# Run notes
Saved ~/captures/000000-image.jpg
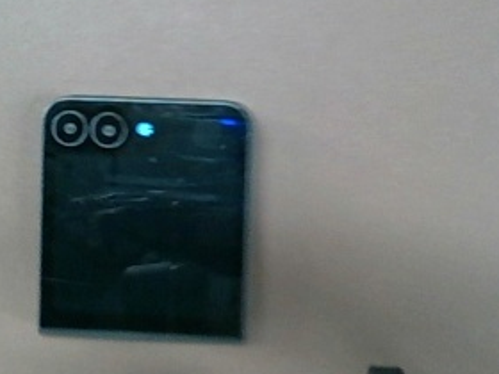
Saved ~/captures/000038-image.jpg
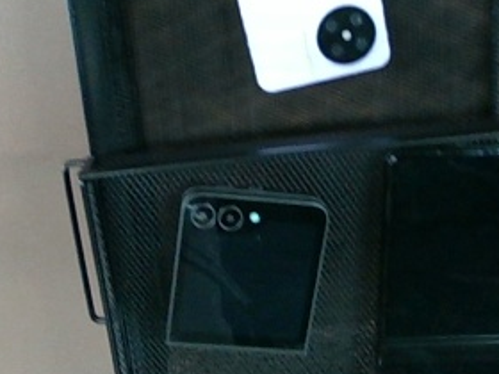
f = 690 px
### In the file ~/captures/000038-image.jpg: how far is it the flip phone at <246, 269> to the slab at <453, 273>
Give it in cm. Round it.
10cm

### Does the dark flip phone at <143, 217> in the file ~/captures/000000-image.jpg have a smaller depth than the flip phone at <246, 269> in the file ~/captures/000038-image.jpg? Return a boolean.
true

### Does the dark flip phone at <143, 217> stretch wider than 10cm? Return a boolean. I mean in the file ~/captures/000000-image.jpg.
false

